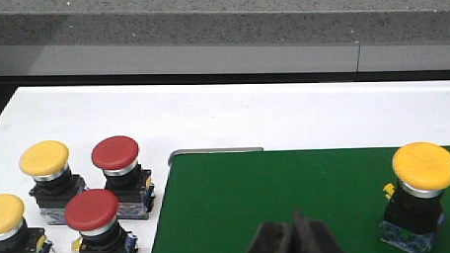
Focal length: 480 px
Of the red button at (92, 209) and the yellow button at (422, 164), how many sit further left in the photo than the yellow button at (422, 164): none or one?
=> One
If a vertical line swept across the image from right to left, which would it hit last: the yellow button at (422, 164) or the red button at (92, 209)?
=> The red button
